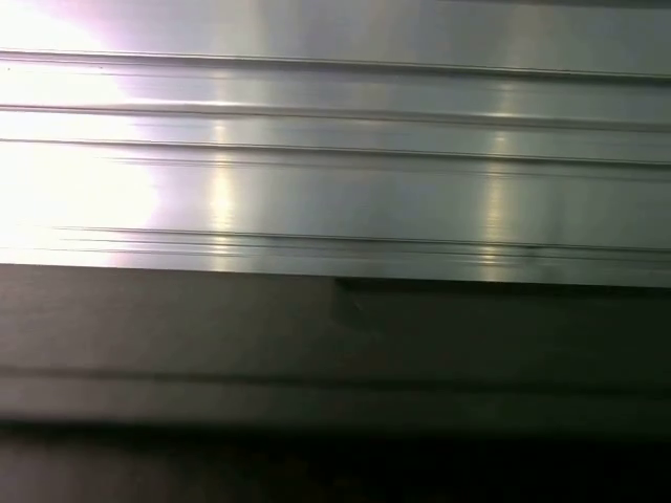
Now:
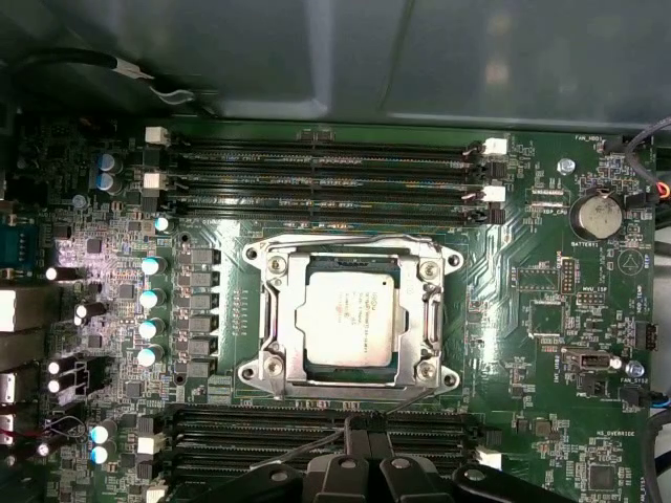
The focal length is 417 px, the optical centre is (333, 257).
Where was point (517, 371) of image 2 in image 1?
out of view
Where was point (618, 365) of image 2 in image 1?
out of view
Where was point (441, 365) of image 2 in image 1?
out of view
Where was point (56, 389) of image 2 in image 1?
out of view
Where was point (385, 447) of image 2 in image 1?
on the gripper
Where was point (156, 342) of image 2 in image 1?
out of view
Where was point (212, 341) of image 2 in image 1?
out of view
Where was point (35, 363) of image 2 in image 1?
out of view
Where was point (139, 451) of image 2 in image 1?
out of view
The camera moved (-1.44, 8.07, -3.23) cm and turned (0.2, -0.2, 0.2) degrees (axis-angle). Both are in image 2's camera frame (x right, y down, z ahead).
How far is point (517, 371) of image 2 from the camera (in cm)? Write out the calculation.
In image 1: out of view, so can't triangulate
Estimated depth ≈ 19.4 cm
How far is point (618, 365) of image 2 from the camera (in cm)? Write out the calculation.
In image 1: out of view, so can't triangulate
Estimated depth ≈ 18.3 cm
